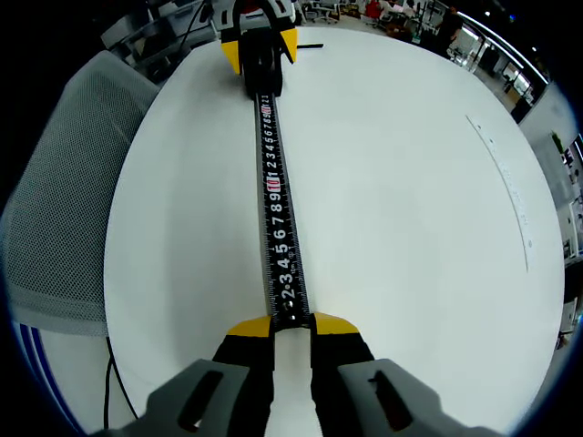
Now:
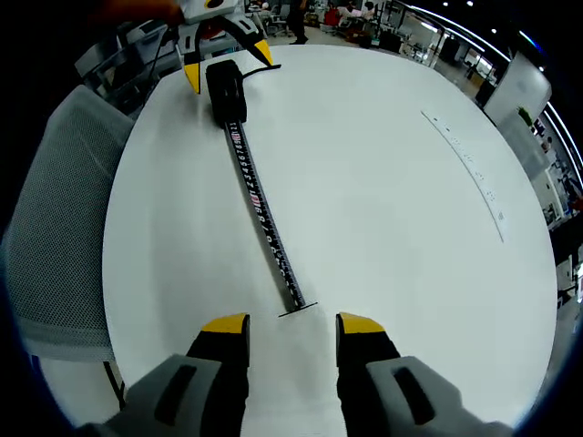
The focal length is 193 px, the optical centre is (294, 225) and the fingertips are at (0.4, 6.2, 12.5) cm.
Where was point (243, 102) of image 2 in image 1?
[279, 75]
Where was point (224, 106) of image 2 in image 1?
[257, 75]
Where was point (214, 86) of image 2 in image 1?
[246, 53]
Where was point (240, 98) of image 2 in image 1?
[277, 71]
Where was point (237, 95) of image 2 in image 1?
[273, 66]
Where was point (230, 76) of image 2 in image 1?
[268, 44]
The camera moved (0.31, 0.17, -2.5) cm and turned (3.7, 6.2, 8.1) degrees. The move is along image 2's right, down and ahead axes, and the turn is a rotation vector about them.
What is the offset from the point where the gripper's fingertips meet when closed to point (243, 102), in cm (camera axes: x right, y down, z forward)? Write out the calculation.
Same point in image 1: (279, 75)
Lens distortion: too large to triangulate
Depth ≈ 21.0 cm
Right of the camera ≈ -6.7 cm
Down from the camera ≈ -16.2 cm
Offset = (right, down, depth) − fingertips = (-6.7, -16.2, 21.0) − (0.4, 6.2, 12.5) = (-7.1, -22.4, 8.5) cm
If I closed now, would that point be between the fingertips? no
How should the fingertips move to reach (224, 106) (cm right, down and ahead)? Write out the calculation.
Same point in image 1: (257, 75)
Lens distortion: too large to triangulate
Depth ≈ 20.1 cm
Right of the camera ≈ -9.0 cm
Down from the camera ≈ -15.3 cm
Offset = (right, down, depth) − fingertips = (-9.0, -15.3, 20.1) − (0.4, 6.2, 12.5) = (-9.4, -21.5, 7.6) cm
If I closed now, would that point be between the fingertips? no
